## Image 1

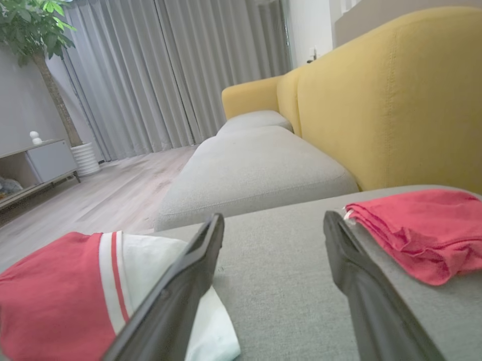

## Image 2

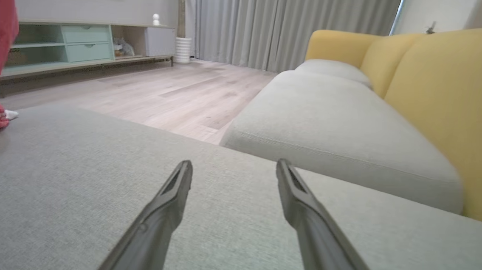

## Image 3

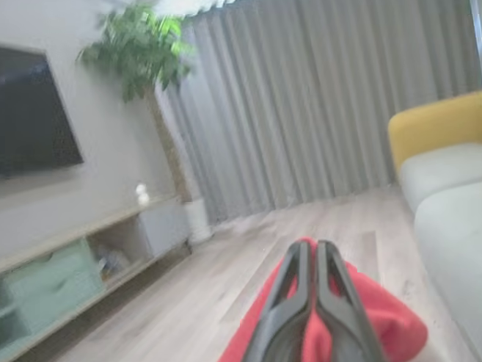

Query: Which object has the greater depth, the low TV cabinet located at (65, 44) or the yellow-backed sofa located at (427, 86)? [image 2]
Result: low TV cabinet
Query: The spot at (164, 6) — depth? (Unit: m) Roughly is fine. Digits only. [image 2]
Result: 3.0
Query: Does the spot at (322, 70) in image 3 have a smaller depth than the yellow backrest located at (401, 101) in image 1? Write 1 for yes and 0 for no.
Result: 0
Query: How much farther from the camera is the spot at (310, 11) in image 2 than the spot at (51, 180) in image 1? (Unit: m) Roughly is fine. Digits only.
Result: 0.6
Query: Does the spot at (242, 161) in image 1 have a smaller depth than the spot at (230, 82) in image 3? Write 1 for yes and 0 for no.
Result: 1
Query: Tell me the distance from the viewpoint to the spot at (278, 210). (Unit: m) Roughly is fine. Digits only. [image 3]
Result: 3.6
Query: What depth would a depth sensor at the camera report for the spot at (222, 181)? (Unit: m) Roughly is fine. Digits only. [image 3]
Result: 3.9
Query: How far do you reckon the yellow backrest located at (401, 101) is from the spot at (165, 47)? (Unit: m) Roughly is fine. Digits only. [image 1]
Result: 3.6
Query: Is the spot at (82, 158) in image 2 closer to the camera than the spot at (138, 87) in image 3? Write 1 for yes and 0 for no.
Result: 1
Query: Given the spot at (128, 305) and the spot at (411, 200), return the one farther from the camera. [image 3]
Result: spot at (128, 305)
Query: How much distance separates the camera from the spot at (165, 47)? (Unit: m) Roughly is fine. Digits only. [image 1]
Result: 3.5
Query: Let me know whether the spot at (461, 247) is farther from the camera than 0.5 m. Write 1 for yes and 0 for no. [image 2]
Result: 0
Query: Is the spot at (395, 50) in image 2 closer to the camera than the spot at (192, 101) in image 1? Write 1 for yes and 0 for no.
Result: 1
